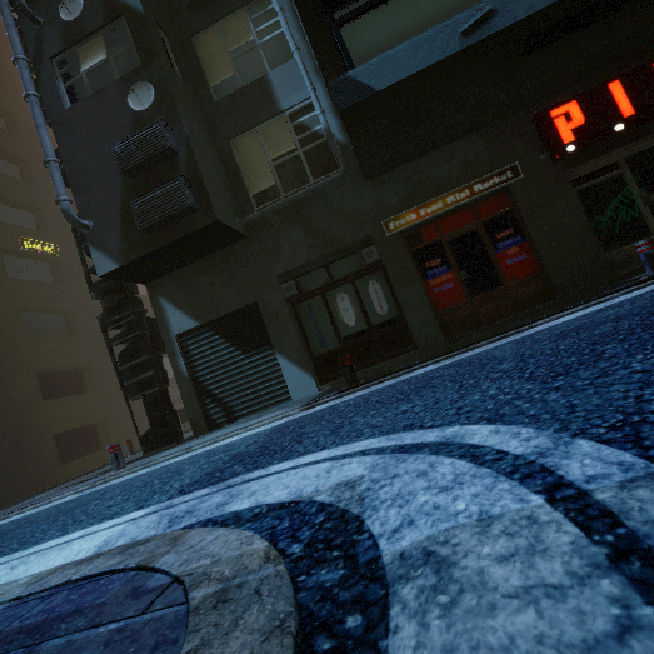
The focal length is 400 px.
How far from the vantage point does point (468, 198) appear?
8.31 metres

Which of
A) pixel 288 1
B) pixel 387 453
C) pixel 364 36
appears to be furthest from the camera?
pixel 288 1

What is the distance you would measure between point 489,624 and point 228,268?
9.49 metres

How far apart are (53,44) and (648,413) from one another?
12605 millimetres

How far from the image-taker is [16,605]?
1912mm

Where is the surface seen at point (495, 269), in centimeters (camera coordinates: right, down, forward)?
(359, -123, 841)

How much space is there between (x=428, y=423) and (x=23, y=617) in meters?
2.06

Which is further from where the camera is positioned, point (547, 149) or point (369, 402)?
point (547, 149)

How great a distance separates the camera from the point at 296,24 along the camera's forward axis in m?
9.29

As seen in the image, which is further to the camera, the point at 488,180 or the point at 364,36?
the point at 488,180

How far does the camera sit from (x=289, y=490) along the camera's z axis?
6.78 ft

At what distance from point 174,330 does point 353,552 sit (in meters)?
9.53

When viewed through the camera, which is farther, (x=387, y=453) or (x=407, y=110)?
(x=407, y=110)

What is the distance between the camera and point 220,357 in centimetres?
975

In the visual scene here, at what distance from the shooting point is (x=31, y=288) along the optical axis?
64.3ft

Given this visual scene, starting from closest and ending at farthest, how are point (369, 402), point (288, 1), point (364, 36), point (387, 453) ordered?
point (387, 453), point (369, 402), point (364, 36), point (288, 1)

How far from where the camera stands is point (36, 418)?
691 inches

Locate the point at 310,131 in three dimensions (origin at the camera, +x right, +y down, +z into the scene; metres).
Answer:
(-0.38, -4.61, 9.30)

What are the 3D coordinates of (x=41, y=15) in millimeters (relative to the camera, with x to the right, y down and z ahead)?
(-6592, -7213, 9115)

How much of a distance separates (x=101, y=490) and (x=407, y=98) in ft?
24.8

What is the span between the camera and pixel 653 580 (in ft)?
2.19

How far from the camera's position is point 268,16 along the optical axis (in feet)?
31.5

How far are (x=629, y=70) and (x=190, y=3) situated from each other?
9879mm
